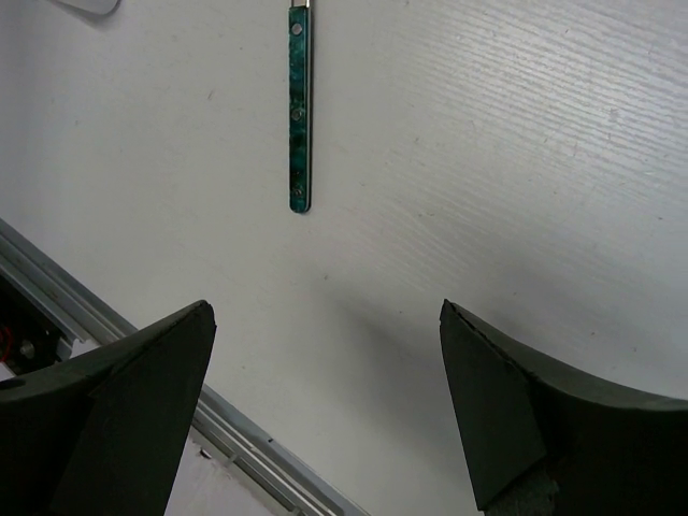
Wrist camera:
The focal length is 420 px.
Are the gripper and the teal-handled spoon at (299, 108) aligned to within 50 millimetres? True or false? True.
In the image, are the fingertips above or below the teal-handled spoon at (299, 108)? Below.
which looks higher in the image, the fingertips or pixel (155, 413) The fingertips.
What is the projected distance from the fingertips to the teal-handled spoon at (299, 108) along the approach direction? 143 millimetres.
